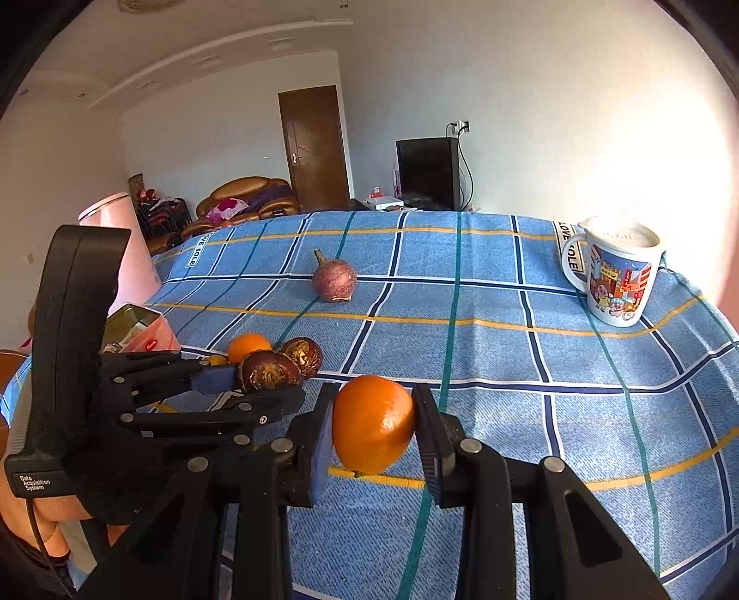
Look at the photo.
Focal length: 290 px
the surface at [381, 496] distance from viewpoint - 13.1 cm
estimated depth of the surface at [263, 122] - 322.0 cm
measured depth of the surface at [552, 266] - 29.7 cm
distance between the surface at [466, 357] and the surface at [552, 266] - 19.5 cm
depth of the surface at [135, 328] - 30.5 cm
the surface at [497, 410] distance from viewpoint - 16.7 cm
